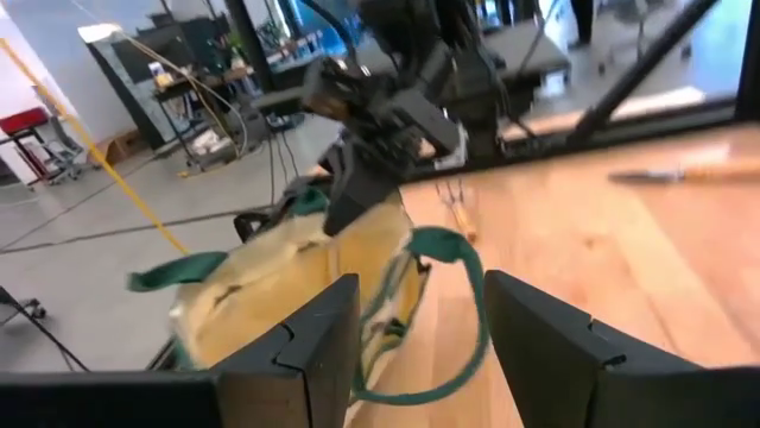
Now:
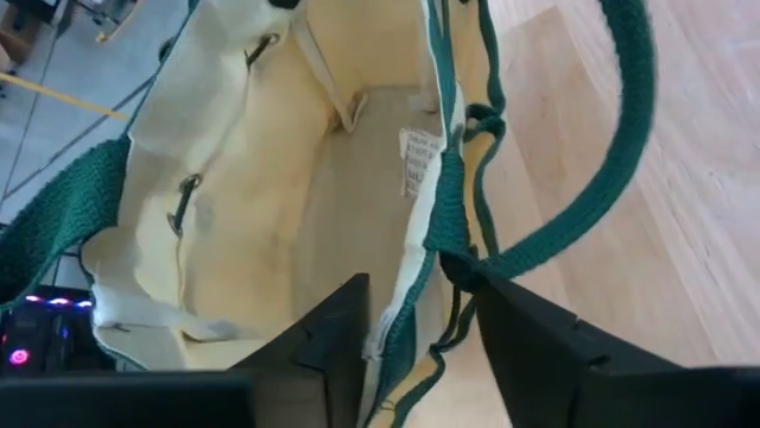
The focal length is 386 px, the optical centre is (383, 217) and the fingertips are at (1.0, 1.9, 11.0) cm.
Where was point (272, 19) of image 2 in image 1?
[320, 237]
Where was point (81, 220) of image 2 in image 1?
[193, 273]
